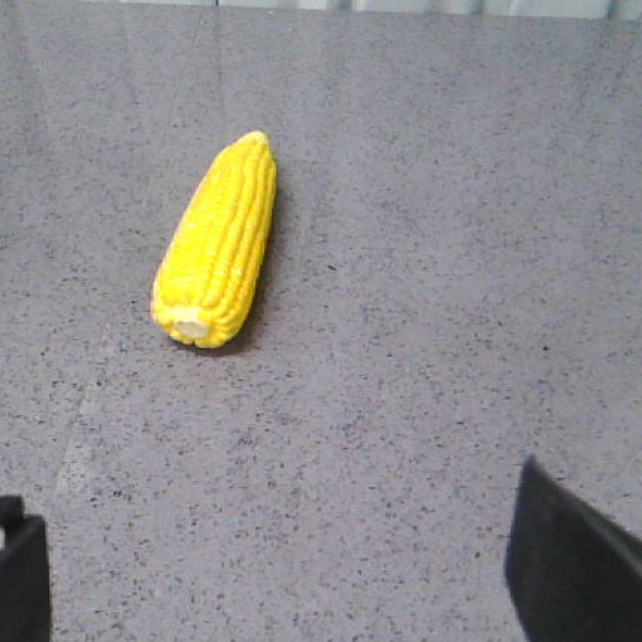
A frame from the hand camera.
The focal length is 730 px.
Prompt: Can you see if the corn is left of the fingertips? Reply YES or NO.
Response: YES

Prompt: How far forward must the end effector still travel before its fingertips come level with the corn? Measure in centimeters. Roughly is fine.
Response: 25 centimetres.

